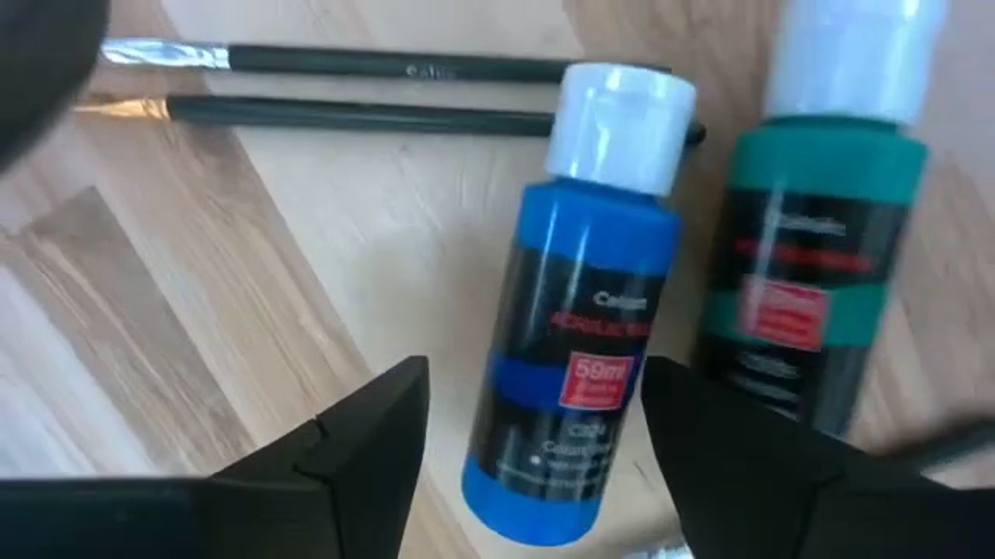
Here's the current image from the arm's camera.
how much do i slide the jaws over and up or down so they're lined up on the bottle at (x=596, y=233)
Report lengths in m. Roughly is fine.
0.01 to the right, 0.03 up
